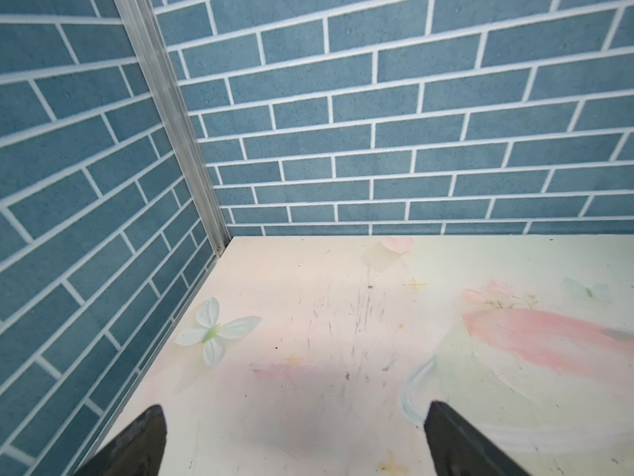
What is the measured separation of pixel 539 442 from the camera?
0.753 ft

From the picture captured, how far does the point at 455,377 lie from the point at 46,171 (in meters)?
0.479

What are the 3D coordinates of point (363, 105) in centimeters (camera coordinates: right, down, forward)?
(6.5, -17.7, 41.0)

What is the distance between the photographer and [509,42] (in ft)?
1.166

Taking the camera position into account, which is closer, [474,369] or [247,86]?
[474,369]

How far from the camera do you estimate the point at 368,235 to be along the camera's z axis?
52.3cm

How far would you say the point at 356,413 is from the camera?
0.835ft

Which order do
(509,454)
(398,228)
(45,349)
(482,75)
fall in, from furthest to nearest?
(398,228) > (482,75) > (45,349) > (509,454)

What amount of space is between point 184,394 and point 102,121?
0.339 meters

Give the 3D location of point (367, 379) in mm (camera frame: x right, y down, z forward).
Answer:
(53, 142, 281)

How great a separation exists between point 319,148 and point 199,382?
0.362m

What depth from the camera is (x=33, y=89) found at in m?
0.266

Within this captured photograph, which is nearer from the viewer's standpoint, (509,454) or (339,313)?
(509,454)

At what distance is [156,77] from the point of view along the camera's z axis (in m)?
0.411

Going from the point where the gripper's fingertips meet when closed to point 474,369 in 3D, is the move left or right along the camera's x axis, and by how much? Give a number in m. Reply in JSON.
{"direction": "right", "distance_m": 0.171}

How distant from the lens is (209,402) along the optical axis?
274 millimetres

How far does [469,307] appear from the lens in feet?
1.138

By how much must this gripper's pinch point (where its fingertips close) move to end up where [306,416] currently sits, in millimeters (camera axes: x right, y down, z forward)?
(-3, 109, 166)

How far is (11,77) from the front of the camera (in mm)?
250

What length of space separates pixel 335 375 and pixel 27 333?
1.060ft

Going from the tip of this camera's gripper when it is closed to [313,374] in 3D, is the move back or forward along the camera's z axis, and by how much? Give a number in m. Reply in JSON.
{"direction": "forward", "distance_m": 0.201}

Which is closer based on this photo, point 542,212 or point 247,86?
point 247,86

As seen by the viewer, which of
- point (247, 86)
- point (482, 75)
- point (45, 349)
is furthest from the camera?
point (247, 86)

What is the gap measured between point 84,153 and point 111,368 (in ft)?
0.847

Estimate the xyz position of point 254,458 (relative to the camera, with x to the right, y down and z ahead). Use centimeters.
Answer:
(-5.8, 19.1, 23.0)

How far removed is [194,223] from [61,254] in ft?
0.778

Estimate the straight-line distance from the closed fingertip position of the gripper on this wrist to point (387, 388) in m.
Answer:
0.218
